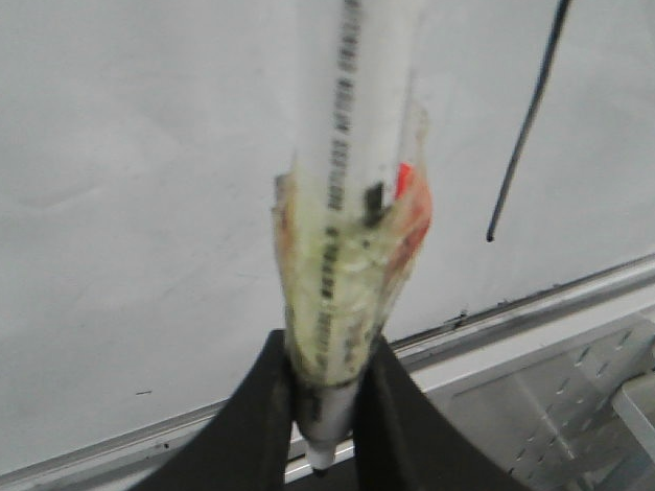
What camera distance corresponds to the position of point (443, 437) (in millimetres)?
76

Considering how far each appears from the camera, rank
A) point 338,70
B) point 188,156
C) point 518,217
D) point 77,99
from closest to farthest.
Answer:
point 338,70
point 77,99
point 188,156
point 518,217

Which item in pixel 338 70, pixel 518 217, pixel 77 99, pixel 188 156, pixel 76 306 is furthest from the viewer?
pixel 518 217

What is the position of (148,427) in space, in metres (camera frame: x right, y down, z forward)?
(-0.076, 0.077, 0.224)

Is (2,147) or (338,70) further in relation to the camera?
(2,147)

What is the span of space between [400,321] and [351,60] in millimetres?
195

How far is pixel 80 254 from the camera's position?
0.486 feet

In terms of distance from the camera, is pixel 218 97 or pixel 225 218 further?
pixel 225 218

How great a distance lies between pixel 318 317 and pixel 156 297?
0.332 feet

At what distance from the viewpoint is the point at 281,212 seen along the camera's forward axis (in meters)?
0.086

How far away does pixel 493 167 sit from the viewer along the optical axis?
193 mm

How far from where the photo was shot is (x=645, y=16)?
171 mm

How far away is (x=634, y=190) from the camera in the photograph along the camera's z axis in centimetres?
24.4

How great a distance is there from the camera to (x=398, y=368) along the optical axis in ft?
0.319

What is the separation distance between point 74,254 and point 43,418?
3.26 inches

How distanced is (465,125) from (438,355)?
0.556 feet

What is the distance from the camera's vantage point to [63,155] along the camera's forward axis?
12.8cm

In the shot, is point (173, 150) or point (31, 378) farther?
point (31, 378)

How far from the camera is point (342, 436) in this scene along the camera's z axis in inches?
4.46

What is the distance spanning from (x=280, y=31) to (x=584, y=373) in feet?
1.298

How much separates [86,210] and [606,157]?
0.200 m

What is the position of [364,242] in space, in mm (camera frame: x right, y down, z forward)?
(5, 0, 76)

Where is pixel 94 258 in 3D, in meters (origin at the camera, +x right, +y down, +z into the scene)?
(-0.068, 0.004, 0.151)
